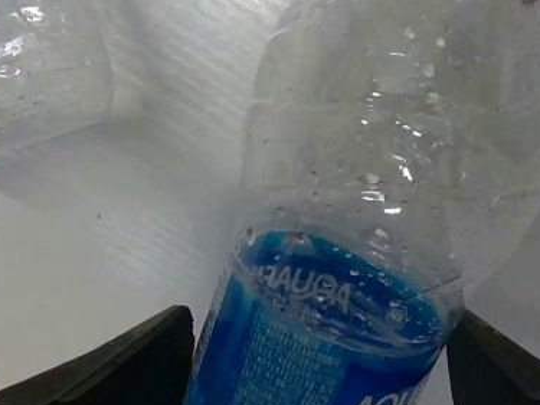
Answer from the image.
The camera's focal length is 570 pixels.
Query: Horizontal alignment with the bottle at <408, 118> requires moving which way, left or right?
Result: right
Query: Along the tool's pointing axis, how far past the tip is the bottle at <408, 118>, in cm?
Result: approx. 3.3 cm
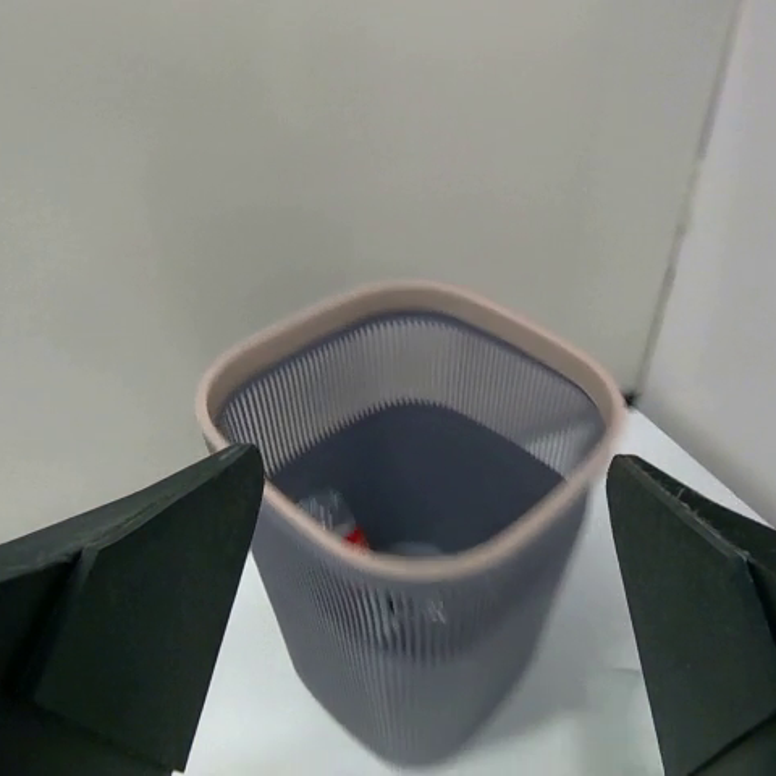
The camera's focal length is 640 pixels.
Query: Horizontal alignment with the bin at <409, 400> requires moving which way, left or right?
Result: left
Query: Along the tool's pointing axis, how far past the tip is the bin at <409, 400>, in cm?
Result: approx. 28.8 cm
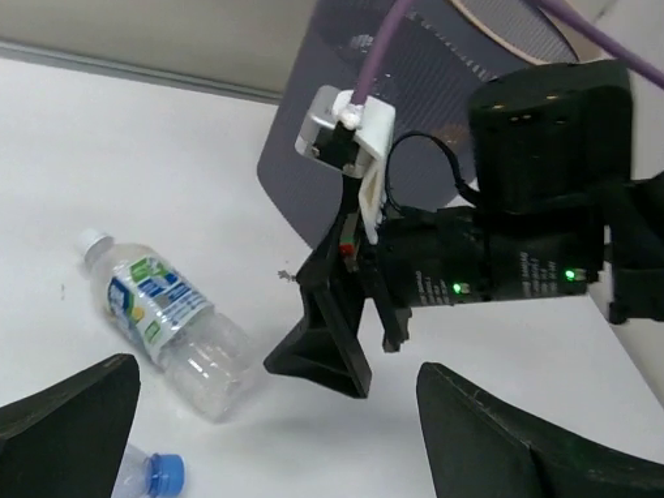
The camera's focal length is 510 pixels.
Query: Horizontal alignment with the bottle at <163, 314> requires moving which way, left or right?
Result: left
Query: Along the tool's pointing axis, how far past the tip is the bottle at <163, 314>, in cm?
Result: approx. 17.7 cm
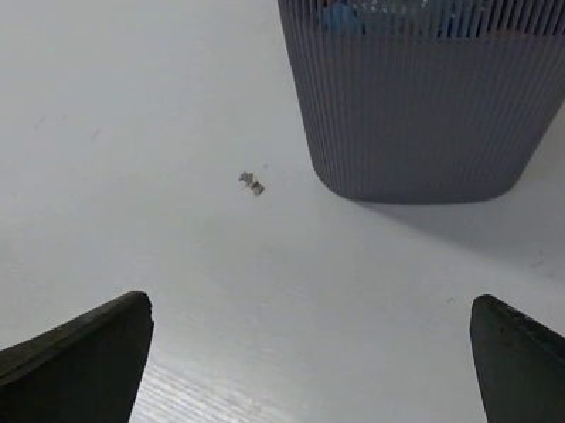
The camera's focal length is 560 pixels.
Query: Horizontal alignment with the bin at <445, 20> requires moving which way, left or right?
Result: right
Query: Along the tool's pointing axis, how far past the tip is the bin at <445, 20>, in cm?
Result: approx. 19.5 cm
